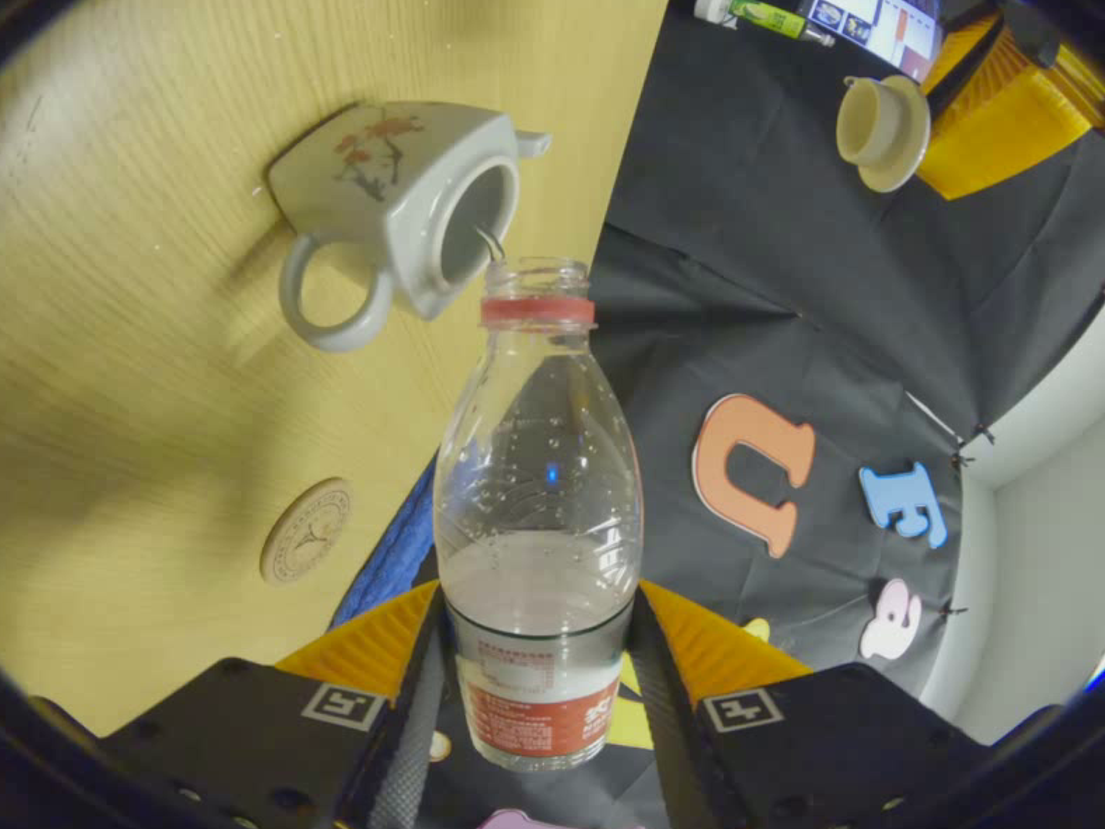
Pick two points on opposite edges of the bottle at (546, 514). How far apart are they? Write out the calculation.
Physical size: about 5.2 cm
Edge pixels: (434, 514), (641, 514)
Size in pixels = 641 - 434 = 207 px
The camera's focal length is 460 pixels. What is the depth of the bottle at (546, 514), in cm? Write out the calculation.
Depth = focal length * physical size / size in pixels = 460 * 5.2 / 207 = 11.6 cm
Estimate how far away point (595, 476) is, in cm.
10.7
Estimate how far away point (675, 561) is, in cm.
65.2
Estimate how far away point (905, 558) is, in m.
0.623
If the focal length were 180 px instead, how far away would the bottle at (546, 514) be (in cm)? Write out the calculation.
Depth = focal length * physical size / size in pixels = 180 * 5.2 / 207 = 4.5 cm
